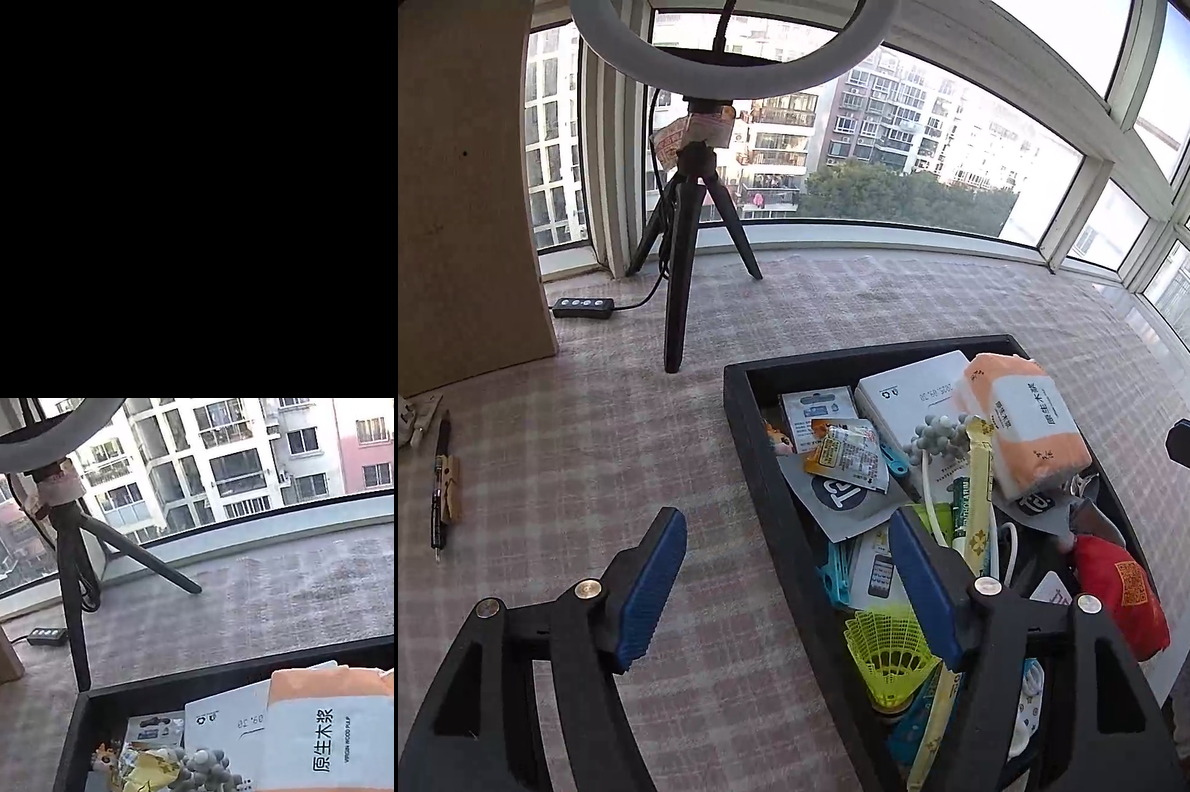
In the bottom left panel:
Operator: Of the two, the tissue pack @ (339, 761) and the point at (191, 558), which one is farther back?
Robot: My answer is the point at (191, 558).
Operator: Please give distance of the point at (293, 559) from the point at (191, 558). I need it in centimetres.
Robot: Looks like 13.2 cm.
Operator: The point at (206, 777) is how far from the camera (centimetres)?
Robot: Looks like 24.0 cm.
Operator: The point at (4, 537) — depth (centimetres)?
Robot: Somewhere near 62.1 cm.
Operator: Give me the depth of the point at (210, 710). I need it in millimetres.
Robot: Approximately 328 mm.
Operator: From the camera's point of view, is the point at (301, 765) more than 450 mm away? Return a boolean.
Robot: False
